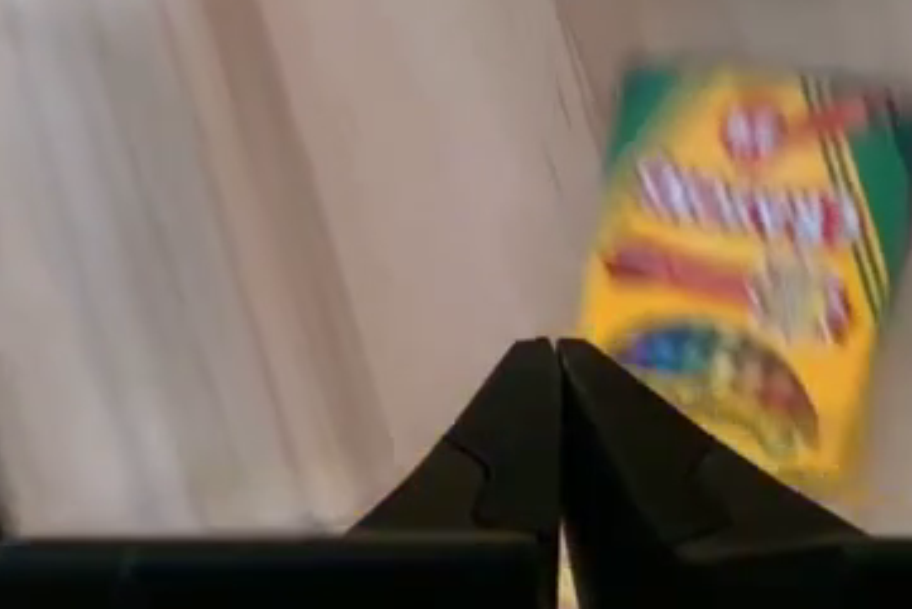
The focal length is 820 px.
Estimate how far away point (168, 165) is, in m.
0.346
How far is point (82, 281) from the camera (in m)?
0.383
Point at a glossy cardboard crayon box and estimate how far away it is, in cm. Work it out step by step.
Pixel: (754, 264)
Edges: (599, 231), (890, 294)
Size in pixels = sqrt((890 - 599)^2 + (294 - 231)^2) = 298 px
Physical size: about 7.2 cm
Depth = focal length * physical size / size in pixels = 820 * 7.2 / 298 = 19.8 cm
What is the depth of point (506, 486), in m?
0.067
